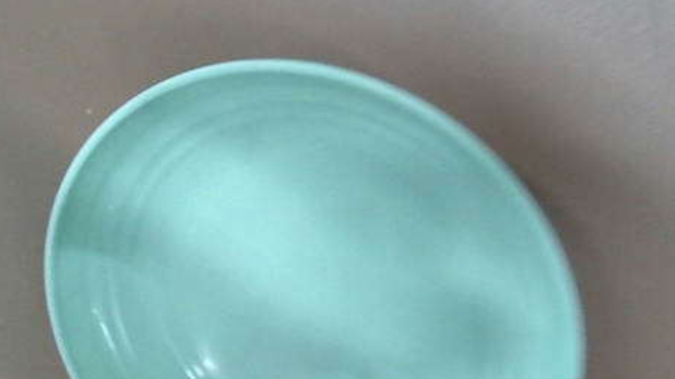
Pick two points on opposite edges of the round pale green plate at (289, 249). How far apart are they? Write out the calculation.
Physical size ≈ 19.1 cm
Opposite edges: (46, 267), (580, 312)
Size in the image = √((580 − 46)² + (312 − 267)²) = 536 px
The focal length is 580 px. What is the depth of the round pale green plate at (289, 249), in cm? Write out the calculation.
Depth = focal length × physical size / size in the image = 580 × 19.1 / 536 = 20.7 cm
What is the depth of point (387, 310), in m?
0.215
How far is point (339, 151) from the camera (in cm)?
19.5
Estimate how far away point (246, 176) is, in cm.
20.7
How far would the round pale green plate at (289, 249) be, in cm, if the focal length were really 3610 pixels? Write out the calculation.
Depth = focal length × physical size / size in the image = 3610 × 19.1 / 536 = 128.6 cm
